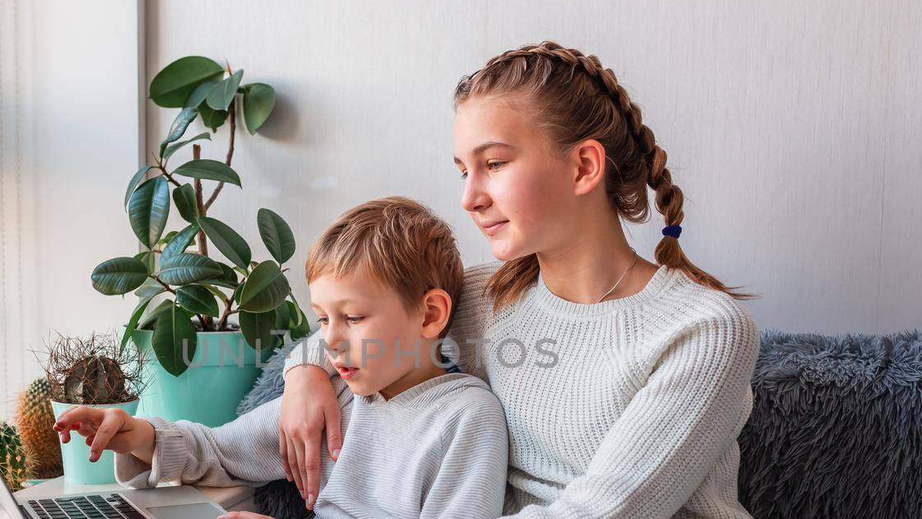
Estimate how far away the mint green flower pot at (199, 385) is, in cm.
155.2
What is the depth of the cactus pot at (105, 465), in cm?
144.1
